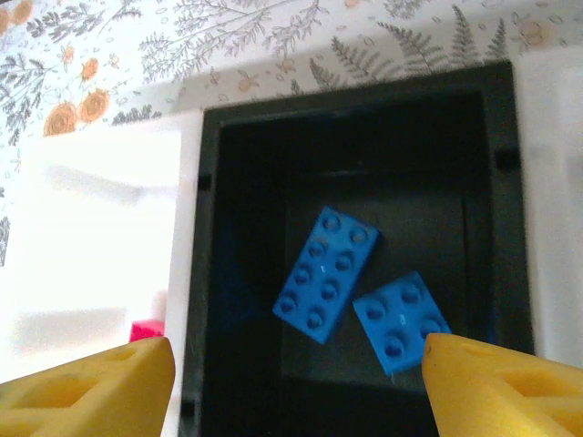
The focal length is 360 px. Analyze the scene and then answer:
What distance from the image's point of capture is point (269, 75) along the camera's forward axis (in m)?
0.243

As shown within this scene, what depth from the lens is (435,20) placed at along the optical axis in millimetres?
208

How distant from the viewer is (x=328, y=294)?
0.179 m

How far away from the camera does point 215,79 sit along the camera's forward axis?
0.259 metres

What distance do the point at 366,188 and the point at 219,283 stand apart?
10.0cm

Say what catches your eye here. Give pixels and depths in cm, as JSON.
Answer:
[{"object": "black tray", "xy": [355, 86], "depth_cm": 13.4}]

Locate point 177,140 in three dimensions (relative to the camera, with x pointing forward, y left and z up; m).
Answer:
(0.167, 0.055, 0.036)

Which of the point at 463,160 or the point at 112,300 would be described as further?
the point at 112,300

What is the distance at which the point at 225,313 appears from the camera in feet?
0.491

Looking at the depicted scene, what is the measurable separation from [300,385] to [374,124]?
144 millimetres

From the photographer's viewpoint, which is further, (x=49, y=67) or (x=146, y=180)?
(x=49, y=67)

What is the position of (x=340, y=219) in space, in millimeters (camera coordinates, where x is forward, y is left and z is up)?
(184, -24, -1)

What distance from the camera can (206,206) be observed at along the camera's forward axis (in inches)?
5.82

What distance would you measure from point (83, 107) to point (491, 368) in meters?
0.349

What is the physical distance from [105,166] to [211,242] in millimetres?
106

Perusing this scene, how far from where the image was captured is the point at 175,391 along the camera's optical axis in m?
0.138

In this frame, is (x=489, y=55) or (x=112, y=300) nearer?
(x=489, y=55)

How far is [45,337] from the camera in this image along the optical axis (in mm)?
197
